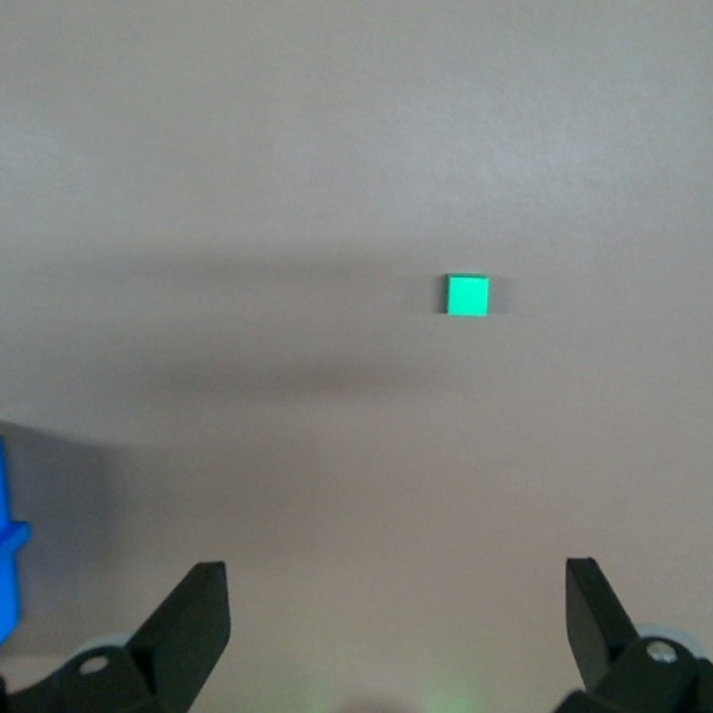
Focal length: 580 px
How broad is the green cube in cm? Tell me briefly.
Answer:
From the image, the width of the green cube is estimated at 3.7 cm.
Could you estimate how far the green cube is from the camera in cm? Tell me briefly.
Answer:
Measured from the camera, the green cube is 52.9 cm away.
